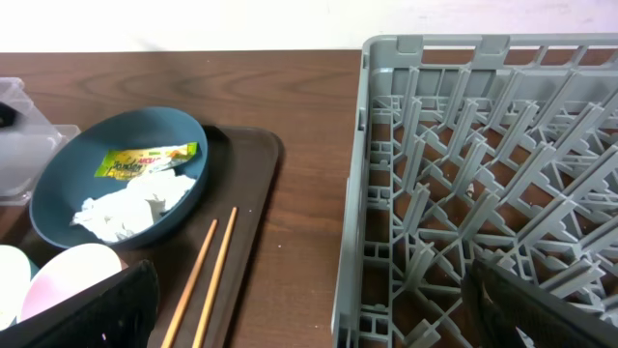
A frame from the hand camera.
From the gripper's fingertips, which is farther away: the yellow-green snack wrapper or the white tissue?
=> The yellow-green snack wrapper
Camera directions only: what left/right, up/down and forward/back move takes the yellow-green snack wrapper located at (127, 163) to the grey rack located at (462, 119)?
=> 15.4 inches right, 1.8 inches up, 2.7 inches back
